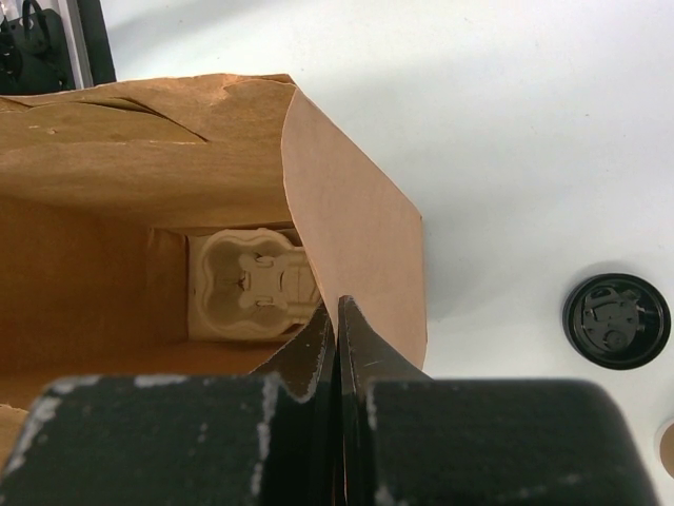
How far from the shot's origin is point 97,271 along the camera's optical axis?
317 millimetres

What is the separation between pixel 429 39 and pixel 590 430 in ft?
1.61

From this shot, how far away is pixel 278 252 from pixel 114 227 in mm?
142

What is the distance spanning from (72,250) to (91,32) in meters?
0.35

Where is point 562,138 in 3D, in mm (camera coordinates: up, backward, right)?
(116, -429, 235)

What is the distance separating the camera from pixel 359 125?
17.81 inches

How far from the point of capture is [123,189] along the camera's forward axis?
0.877ft

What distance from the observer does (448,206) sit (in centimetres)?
43.6

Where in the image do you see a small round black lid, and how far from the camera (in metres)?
(616,319), 0.399 metres

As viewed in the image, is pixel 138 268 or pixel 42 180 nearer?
pixel 42 180

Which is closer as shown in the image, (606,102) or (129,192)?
(129,192)

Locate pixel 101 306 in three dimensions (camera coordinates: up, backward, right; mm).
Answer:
(-43, -319, -180)

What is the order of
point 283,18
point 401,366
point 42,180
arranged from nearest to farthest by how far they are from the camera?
1. point 401,366
2. point 42,180
3. point 283,18

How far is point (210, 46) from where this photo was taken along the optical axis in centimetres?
47.8

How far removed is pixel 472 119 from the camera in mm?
440

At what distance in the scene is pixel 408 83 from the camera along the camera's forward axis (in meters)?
0.45

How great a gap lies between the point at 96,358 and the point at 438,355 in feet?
1.01

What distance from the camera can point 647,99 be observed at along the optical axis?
0.42 meters
